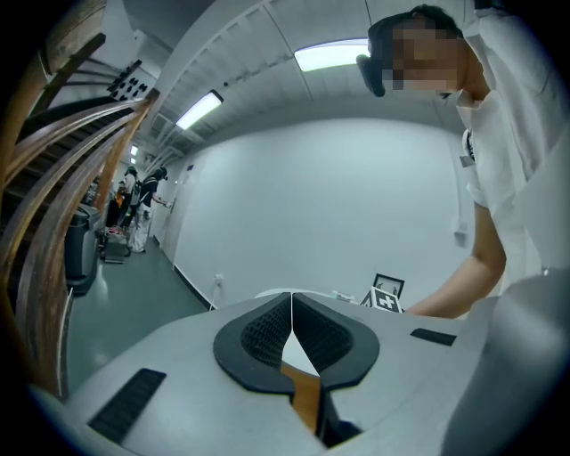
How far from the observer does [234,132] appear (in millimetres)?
1673

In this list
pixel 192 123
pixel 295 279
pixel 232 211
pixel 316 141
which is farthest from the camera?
pixel 192 123

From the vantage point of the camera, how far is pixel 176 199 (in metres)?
2.089

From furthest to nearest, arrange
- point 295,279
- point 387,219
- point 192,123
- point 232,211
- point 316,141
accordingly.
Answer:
1. point 192,123
2. point 232,211
3. point 316,141
4. point 295,279
5. point 387,219

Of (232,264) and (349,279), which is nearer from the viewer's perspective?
(349,279)

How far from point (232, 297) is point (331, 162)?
4.609 feet

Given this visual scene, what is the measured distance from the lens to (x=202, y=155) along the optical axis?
198.6 centimetres

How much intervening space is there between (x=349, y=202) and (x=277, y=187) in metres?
0.592

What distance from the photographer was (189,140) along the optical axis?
7.262ft

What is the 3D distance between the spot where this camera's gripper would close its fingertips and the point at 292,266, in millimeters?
838

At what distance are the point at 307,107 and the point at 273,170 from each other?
876 millimetres

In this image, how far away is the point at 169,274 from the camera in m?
1.509

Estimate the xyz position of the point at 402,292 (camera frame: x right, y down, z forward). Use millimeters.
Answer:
(655, 378, 603)

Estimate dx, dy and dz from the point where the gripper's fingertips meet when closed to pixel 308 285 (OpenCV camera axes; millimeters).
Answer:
(120, 329, 735)

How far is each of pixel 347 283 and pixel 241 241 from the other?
902 millimetres

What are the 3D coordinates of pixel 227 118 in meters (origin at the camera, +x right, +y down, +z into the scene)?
(-0.993, -1.755, 1.710)

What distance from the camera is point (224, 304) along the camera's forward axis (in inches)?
43.76

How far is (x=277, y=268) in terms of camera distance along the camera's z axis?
37.88 inches

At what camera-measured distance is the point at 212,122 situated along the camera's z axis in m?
1.808

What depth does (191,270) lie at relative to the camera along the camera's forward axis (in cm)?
143.8

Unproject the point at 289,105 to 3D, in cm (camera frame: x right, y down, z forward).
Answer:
(0.7, -149.3, 131.2)

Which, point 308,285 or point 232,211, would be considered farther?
point 232,211

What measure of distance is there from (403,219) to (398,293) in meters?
0.435

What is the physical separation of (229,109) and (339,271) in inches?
96.08

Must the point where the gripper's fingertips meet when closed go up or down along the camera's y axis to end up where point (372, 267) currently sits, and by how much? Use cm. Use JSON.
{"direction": "down", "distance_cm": 18.4}

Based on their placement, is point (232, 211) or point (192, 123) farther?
point (192, 123)

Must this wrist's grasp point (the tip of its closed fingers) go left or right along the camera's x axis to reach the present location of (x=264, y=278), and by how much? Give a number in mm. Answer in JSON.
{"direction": "left", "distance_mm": 194}
